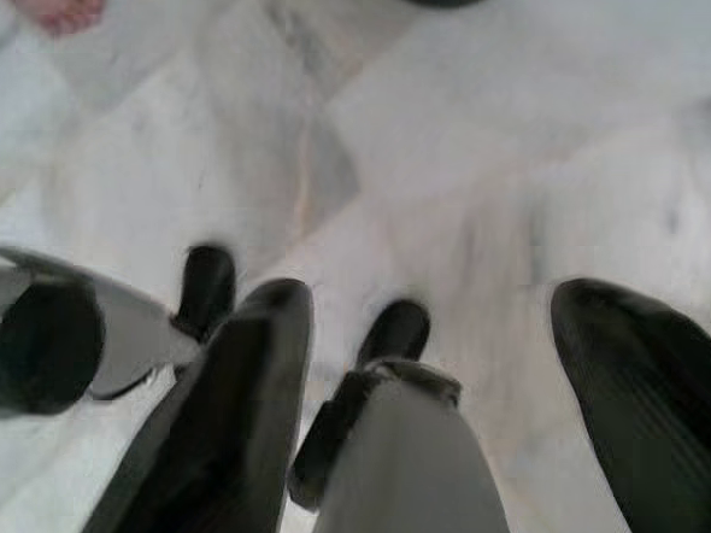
The estimated depth of the point at x=150, y=122 from the camera is 26.8 inches.
The range from the camera to the point at x=391, y=262 is 25.7 inches.
Straight-line distance, the point at x=268, y=291 to the point at x=391, y=262: 22.4 inches.
By my estimate, the point at x=316, y=68 is 25.7 inches from the camera.
